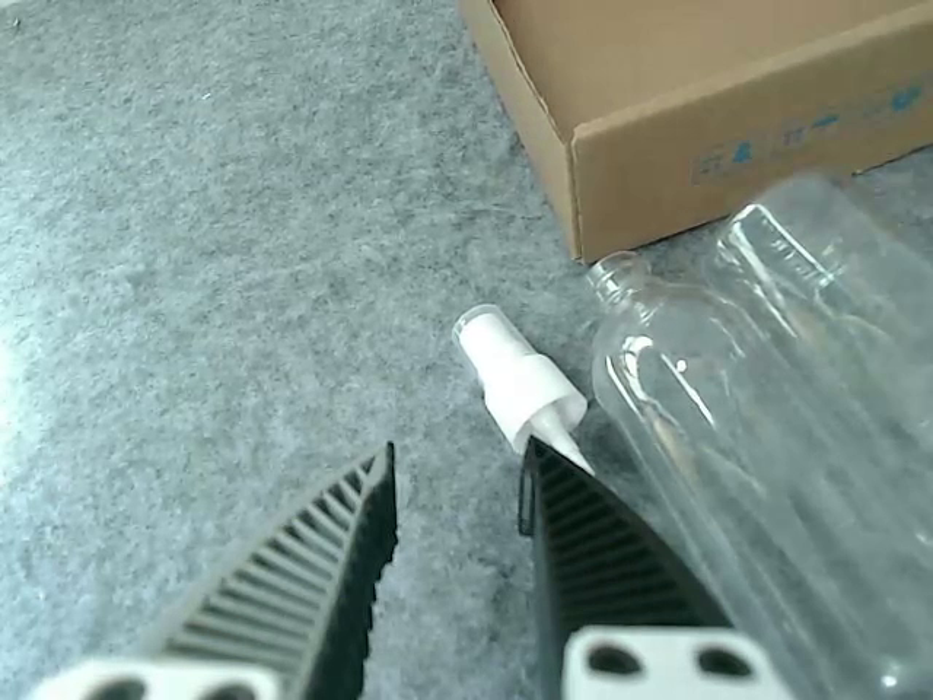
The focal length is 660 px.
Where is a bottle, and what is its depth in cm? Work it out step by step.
Location: (792, 531)
Opposite edges: (677, 526), (856, 426)
Size in pixels = √((856 - 677)² + (526 - 426)²) = 205 px
Actual size ≈ 4.7 cm
Depth = focal length · actual size / size in pixels = 660 · 4.7 / 205 = 15.1 cm
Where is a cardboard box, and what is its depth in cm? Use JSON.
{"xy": [659, 110], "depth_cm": 15.4}
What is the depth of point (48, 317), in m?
0.269
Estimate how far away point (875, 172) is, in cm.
19.4
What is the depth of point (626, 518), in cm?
10.4
